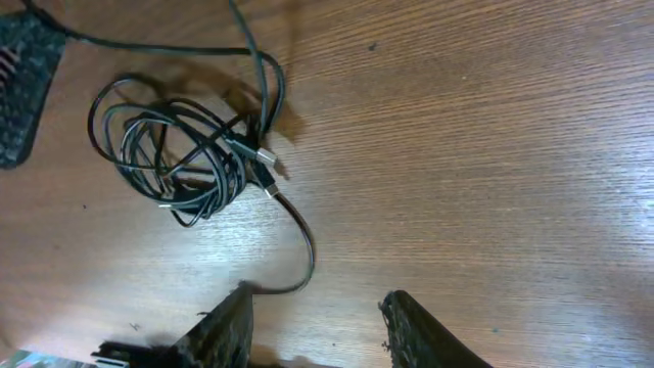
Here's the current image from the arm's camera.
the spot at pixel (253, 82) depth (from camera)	21.5 centimetres.
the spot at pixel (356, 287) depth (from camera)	26.4 centimetres.
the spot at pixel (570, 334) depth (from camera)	21.7 centimetres.
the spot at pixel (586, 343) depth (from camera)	21.6 centimetres.
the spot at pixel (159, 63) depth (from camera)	23.4 centimetres.
